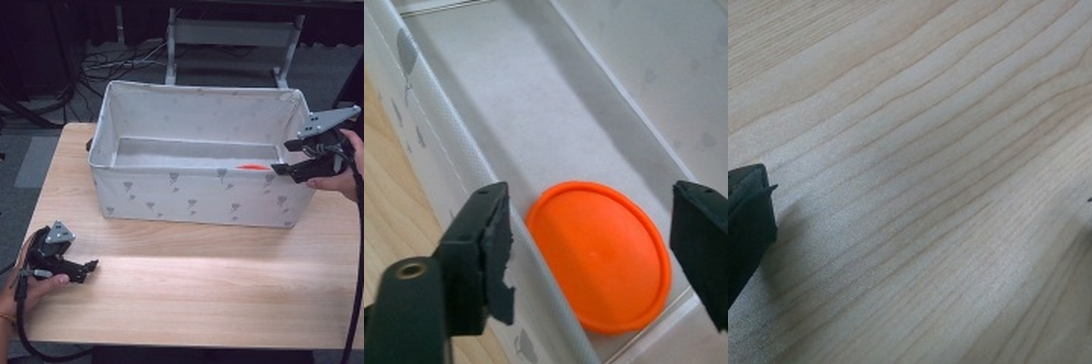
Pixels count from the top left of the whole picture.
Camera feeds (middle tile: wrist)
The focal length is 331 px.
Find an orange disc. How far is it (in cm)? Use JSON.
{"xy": [596, 255], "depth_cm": 31.6}
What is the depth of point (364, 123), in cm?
32.8
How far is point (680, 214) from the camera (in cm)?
9.6
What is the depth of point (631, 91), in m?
0.42
